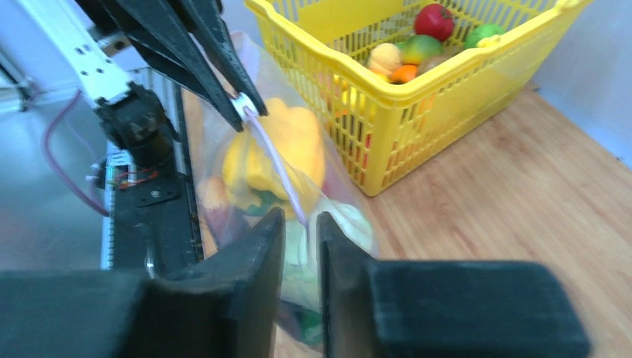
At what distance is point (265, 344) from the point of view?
11.1 centimetres

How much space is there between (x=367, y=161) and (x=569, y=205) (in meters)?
0.340

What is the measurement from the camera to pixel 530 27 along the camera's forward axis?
374 mm

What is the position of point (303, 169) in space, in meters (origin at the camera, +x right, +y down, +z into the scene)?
(-0.005, -0.004, 0.184)

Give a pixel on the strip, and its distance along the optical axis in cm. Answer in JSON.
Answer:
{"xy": [279, 168], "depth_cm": 16.8}

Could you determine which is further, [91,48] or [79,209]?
[79,209]

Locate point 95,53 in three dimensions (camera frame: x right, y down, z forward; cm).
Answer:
(-28.8, -16.5, 42.0)

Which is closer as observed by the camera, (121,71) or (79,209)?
(121,71)

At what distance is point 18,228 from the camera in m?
0.495

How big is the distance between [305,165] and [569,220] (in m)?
0.497

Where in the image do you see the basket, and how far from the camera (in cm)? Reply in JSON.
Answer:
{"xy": [417, 89], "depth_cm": 30.0}

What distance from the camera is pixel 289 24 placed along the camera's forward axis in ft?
1.237

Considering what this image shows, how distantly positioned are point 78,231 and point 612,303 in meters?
0.754

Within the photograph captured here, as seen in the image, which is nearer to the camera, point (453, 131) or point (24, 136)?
point (453, 131)

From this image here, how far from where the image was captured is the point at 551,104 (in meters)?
0.647

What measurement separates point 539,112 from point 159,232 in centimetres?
73.0

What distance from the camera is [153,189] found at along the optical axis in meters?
0.526

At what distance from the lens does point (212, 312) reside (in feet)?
0.180

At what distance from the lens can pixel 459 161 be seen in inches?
21.82
